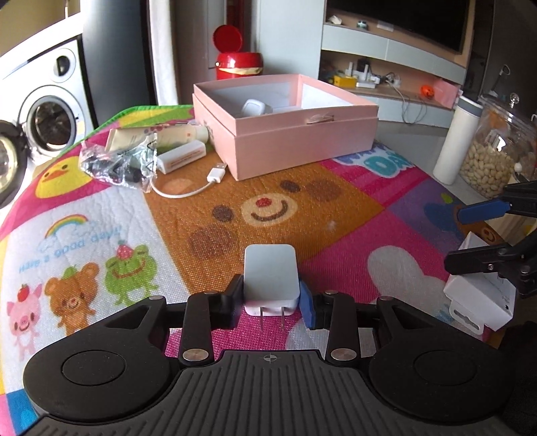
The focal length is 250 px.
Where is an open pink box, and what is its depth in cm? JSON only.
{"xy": [285, 134], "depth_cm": 24.7}
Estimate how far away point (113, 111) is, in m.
1.018
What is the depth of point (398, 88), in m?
1.995
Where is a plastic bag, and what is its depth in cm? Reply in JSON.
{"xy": [117, 164], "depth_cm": 23.6}
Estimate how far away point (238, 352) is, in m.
0.063
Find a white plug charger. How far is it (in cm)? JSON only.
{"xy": [270, 278], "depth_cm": 14.0}
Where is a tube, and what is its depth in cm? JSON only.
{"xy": [151, 134], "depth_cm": 24.6}
